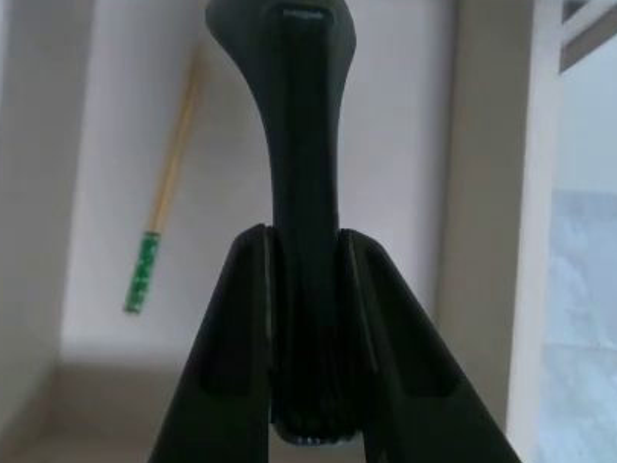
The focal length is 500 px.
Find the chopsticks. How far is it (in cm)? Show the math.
Pixel: (165, 198)
Endpoints: (132, 312), (203, 47)
Apparent span = sqrt((203 - 132)**2 + (312 - 47)**2) = 274 px
True span ~ 25.6 cm
Depth = focal length * true span / apparent span = 500 * 25.6 / 274 = 46.7 cm
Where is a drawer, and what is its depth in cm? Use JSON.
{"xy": [20, 213], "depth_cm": 35.0}
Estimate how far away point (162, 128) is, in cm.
46.5
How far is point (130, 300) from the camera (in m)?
0.448
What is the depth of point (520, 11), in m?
0.337
